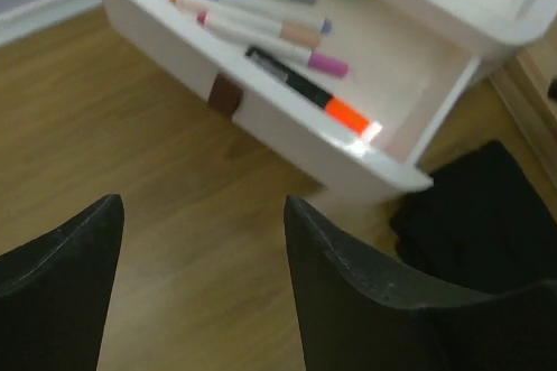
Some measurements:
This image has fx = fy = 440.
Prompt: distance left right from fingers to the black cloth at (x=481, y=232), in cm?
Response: right 26.1cm

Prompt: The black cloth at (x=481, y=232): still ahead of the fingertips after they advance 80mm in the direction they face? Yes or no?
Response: yes

